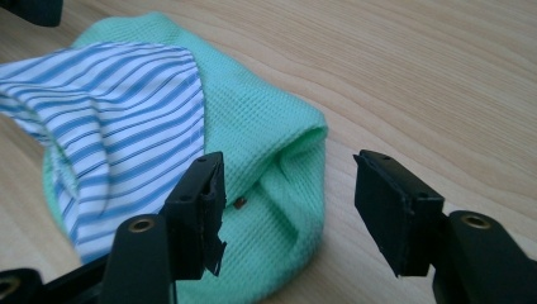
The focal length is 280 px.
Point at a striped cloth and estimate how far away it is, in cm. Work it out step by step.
Location: (103, 98)
Edges: (51, 160), (200, 80)
Size in pixels = sqrt((200 - 51)^2 + (160 - 80)^2) = 169 px
Real size ≈ 8.3 cm
Distance = focal length * real size / size in pixels = 280 * 8.3 / 169 = 13.8 cm
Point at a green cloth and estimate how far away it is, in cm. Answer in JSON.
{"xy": [265, 128], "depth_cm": 13.0}
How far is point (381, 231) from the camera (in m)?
0.080
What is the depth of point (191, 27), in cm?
20.8
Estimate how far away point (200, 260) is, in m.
0.070
